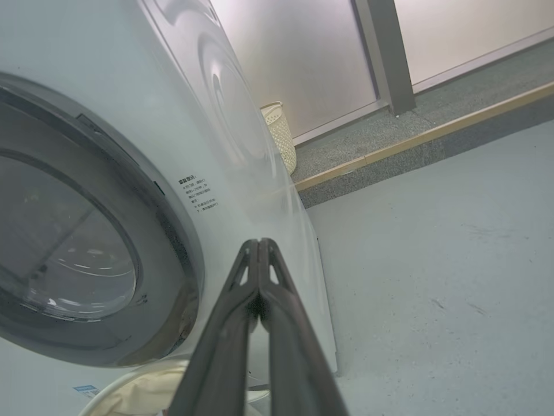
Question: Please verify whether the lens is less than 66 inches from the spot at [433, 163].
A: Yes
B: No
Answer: A

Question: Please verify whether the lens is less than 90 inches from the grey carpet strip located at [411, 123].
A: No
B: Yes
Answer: B

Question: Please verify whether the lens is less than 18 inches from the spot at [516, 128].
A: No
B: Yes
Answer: A

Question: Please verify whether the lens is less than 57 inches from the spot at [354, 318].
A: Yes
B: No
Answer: A

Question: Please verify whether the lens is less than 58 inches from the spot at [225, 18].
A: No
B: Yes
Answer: B

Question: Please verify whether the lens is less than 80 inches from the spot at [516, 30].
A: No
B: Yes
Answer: B

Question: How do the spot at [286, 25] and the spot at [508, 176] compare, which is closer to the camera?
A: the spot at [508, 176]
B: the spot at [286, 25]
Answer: A

